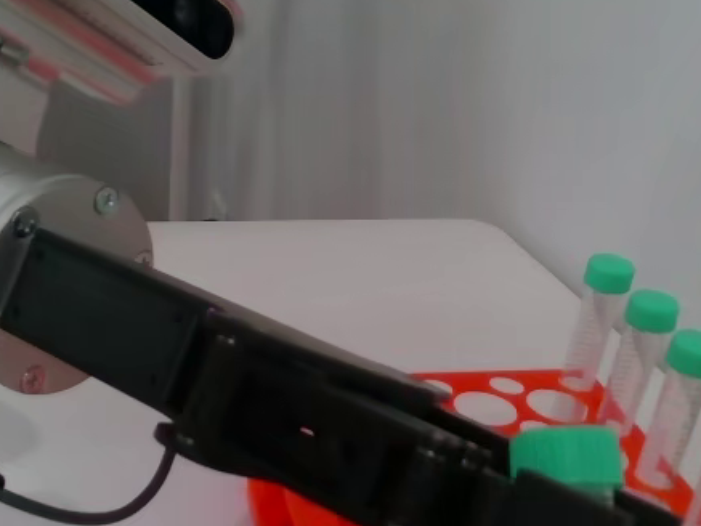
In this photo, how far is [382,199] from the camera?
1006 millimetres

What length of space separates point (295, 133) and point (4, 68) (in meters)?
0.963

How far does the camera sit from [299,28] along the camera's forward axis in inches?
47.57

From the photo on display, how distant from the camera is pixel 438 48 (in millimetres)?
876

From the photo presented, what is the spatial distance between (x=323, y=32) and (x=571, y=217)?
1.722 ft

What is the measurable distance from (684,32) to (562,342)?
0.663 ft

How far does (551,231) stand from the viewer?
2.395ft

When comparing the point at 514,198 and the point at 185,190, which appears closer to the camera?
the point at 514,198

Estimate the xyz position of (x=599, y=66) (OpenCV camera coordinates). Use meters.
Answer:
(0.169, -0.133, 0.670)

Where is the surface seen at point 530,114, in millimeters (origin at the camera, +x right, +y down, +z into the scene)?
(137, -113, 748)

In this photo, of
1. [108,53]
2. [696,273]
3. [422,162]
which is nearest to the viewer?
[108,53]

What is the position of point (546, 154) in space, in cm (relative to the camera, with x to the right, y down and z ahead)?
(14.6, -8.1, 73.0)

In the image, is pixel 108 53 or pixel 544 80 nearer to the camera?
pixel 108 53

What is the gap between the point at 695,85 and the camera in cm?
58.8

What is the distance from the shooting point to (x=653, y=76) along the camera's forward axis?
621 mm

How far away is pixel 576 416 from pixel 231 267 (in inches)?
11.04

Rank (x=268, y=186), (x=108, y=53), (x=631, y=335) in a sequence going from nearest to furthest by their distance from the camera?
(x=108, y=53) → (x=631, y=335) → (x=268, y=186)

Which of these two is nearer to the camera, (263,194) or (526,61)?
(526,61)

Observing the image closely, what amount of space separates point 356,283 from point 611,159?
0.627 feet

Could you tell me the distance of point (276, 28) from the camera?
1286mm

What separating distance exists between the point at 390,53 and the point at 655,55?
38.8cm

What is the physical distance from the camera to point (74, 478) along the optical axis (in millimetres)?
437

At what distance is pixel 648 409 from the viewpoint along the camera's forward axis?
16.94 inches
